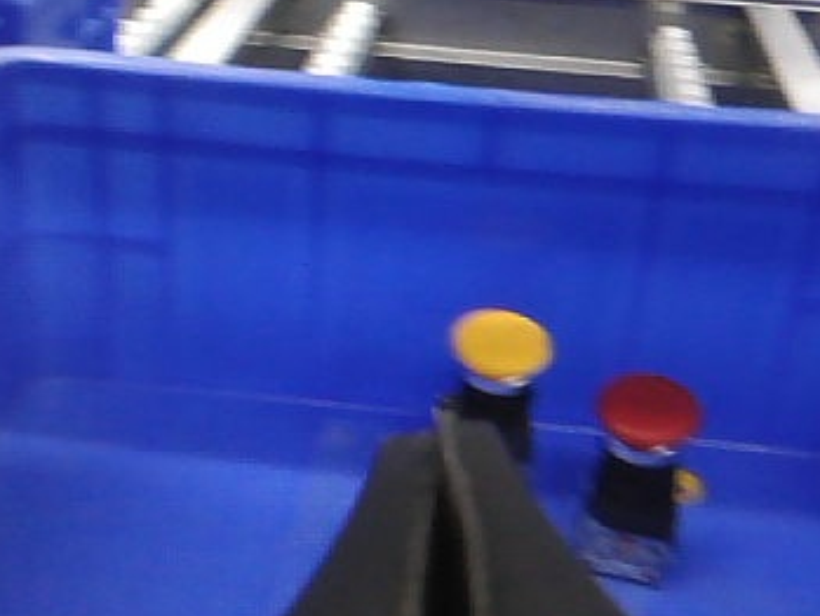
For a two-finger grasp, how wide is the glossy round red cap?
It measures about 3 cm.
From this photo, how wide is the yellow button located at (501, 344)?
4 cm, roughly.
Please report the distance between the lens and the yellow button located at (501, 344).
That's 42 cm.
